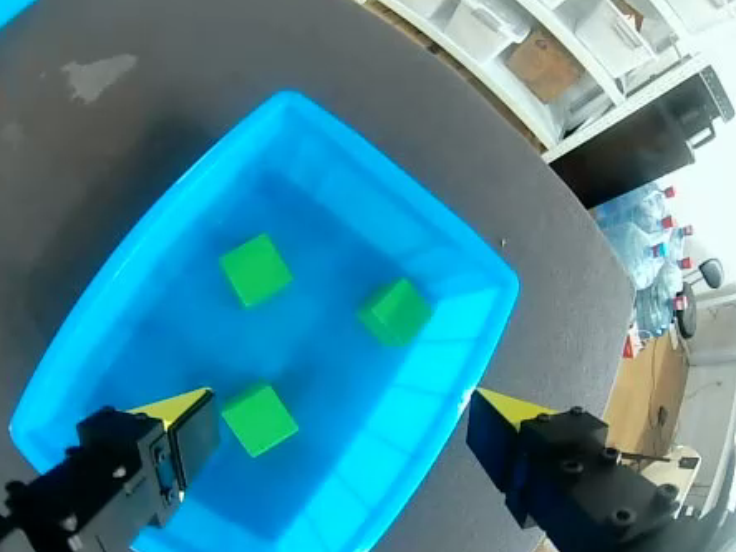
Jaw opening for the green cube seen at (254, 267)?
Roughly 0.028m.
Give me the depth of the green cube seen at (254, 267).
0.173m from the camera.
